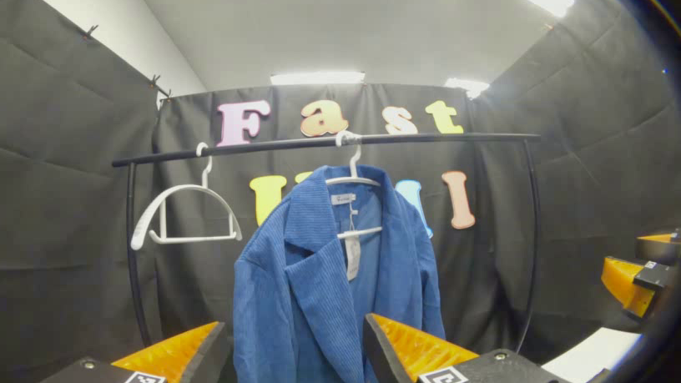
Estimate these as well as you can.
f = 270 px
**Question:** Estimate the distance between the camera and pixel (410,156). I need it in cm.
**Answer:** 110.8 centimetres.

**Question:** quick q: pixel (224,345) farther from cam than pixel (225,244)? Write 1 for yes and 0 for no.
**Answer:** 0

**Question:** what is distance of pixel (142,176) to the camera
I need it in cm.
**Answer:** 95.8 centimetres.

